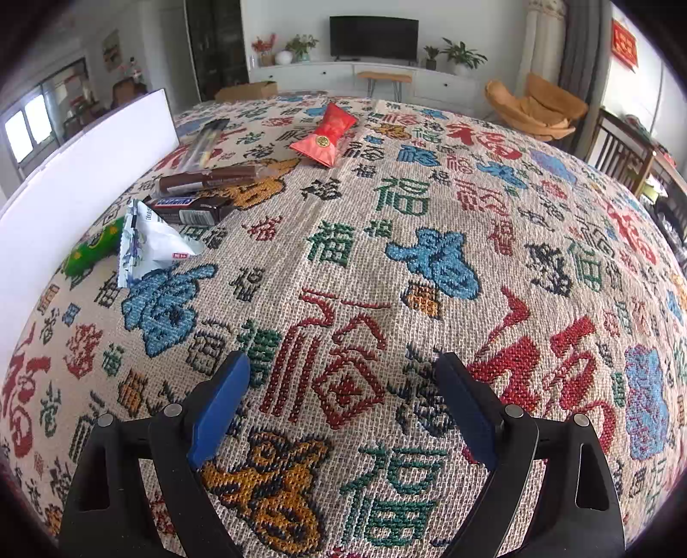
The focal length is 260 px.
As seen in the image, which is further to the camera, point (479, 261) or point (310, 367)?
point (479, 261)

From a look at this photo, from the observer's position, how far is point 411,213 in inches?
7.08

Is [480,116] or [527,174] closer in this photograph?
[527,174]

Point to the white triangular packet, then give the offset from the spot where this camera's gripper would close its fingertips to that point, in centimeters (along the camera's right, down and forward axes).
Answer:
(150, 245), offset (-11.7, -6.0, 0.2)

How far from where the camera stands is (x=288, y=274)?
0.478ft

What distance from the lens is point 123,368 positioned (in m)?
0.110

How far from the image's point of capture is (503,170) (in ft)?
0.778

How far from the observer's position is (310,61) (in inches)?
78.81

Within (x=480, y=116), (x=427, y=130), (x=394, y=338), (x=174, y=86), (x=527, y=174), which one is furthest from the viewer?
(x=174, y=86)

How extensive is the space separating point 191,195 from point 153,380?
0.167m

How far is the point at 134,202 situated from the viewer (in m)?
0.121

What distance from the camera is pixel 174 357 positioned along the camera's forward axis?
0.115 meters

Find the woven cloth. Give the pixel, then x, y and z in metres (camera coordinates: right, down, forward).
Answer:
(387, 258), at (0.028, -0.015, 0.152)

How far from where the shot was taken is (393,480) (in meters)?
0.082

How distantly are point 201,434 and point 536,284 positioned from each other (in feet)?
0.638

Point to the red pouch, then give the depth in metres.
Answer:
(324, 135), 0.221 metres

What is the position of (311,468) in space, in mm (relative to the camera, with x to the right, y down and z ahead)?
(-11, 73, 87)

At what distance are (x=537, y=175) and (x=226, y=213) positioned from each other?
1.126 ft

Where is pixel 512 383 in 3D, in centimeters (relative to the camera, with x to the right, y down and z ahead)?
(8.5, 4.9, 10.4)

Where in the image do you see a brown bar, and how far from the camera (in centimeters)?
(206,178), 19.5 centimeters

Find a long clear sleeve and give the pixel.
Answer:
(208, 144)

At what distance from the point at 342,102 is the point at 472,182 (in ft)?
0.976
